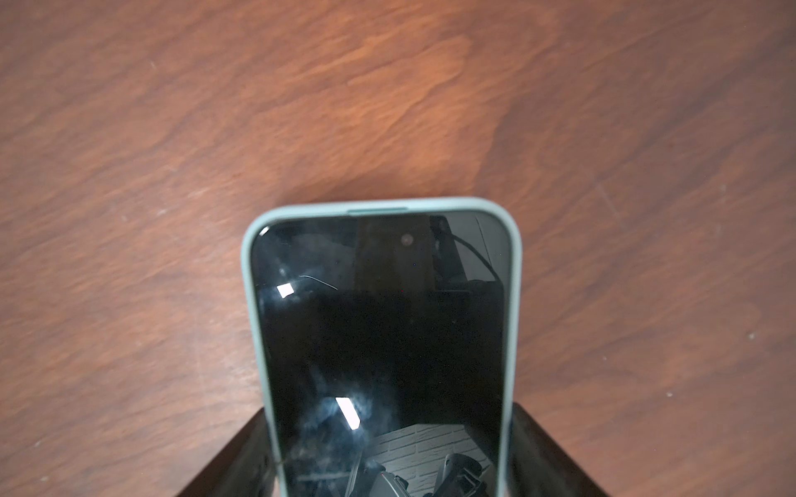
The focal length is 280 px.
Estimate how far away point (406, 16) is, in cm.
7.5
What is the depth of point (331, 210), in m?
0.075
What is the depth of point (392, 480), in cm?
8.4
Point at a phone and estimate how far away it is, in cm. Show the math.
Position in the image: (382, 287)
Endpoints: (255, 347), (515, 347)
Size in pixels = 515 - 255 = 260 px
Physical size ≈ 7.5 cm
Distance = focal length * physical size / size in pixels = 280 * 7.5 / 260 = 8.1 cm
